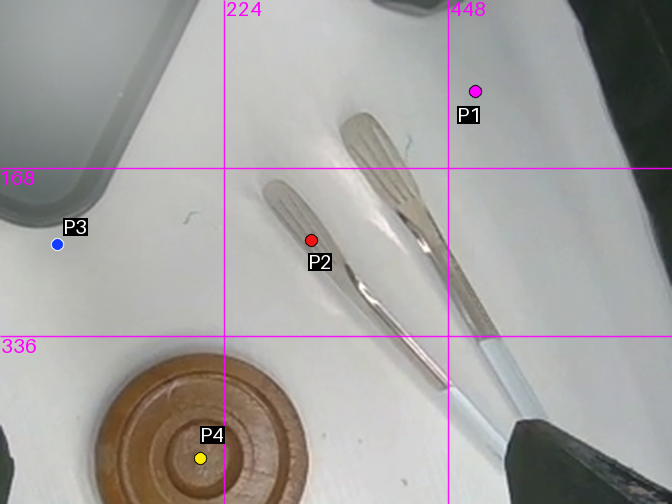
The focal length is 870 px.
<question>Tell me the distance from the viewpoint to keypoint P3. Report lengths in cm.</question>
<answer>43.5 cm.</answer>
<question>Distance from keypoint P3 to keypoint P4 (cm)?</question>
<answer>13.1 cm.</answer>
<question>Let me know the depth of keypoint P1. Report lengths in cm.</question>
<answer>53.6 cm.</answer>
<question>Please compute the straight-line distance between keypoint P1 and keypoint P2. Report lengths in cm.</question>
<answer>14.1 cm.</answer>
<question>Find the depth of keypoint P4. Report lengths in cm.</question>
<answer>43.5 cm.</answer>
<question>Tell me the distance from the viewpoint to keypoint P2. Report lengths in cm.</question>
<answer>48.2 cm.</answer>
